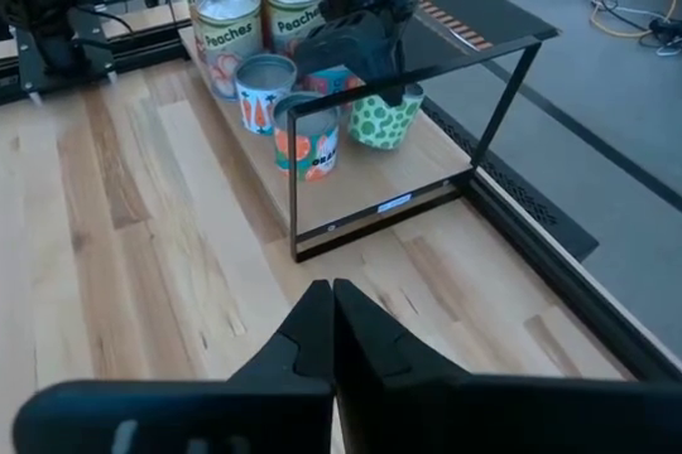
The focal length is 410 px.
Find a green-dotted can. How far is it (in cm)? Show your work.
Location: (380, 121)
Edge pixels: (349, 131), (416, 112)
Size in pixels = sqrt((416 - 349)^2 + (131 - 112)^2) = 70 px
Physical size: about 6.6 cm
Depth = focal length * physical size / size in pixels = 410 * 6.6 / 70 = 38.7 cm
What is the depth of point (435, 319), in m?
0.364
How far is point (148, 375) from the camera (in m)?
0.340
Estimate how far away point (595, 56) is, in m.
2.143
